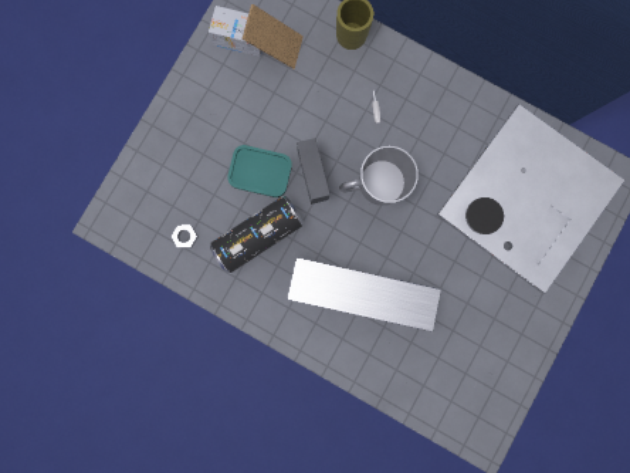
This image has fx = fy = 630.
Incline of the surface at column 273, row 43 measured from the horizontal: 47 degrees
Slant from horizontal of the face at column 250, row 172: 0 degrees
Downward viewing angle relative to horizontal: 87 degrees
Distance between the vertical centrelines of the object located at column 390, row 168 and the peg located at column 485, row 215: 0.158 metres
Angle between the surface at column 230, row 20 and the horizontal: 0 degrees
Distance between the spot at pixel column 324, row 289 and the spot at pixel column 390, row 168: 0.214 metres
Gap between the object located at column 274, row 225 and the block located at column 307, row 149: 0.025 metres
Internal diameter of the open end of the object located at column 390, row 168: 0.075 metres
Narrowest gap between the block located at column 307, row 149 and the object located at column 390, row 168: 0.016 metres
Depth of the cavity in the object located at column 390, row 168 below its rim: 0.083 metres
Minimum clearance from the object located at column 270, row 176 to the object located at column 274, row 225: 0.007 metres
